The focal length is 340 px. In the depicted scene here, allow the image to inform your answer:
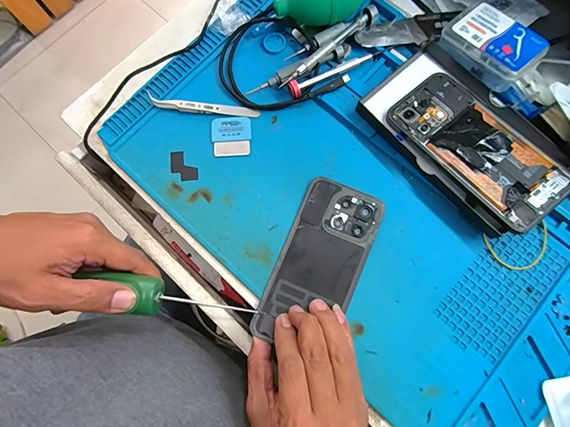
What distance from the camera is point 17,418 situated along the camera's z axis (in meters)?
0.206

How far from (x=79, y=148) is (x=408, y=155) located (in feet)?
1.169

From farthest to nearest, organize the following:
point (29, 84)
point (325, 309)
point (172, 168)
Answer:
point (29, 84) > point (172, 168) > point (325, 309)

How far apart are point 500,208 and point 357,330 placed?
16.3 cm

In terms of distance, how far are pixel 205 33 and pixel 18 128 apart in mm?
1200

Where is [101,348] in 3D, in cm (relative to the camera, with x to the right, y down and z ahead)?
(-15.1, 11.1, 28.0)

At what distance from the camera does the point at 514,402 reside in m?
0.286

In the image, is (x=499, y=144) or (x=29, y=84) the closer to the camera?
(x=499, y=144)

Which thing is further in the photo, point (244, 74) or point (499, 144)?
point (244, 74)

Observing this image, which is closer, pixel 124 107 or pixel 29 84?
pixel 124 107

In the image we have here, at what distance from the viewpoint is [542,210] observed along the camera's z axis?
0.288 meters

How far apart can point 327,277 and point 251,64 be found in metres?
0.236

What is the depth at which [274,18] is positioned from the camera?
0.359 meters

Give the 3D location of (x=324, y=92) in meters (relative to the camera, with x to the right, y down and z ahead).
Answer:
(0.039, -0.122, 0.343)

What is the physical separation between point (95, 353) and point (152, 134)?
8.17 inches

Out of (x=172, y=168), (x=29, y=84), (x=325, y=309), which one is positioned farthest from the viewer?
(x=29, y=84)

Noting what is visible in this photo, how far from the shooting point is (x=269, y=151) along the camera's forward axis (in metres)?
0.342

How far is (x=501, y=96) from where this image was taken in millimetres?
327

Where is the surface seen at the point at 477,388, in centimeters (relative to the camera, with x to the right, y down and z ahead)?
(16.3, 14.9, 28.9)

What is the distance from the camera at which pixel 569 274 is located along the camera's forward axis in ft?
1.014

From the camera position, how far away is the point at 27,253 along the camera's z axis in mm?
248

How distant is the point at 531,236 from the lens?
0.320 meters

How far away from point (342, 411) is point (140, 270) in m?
0.203
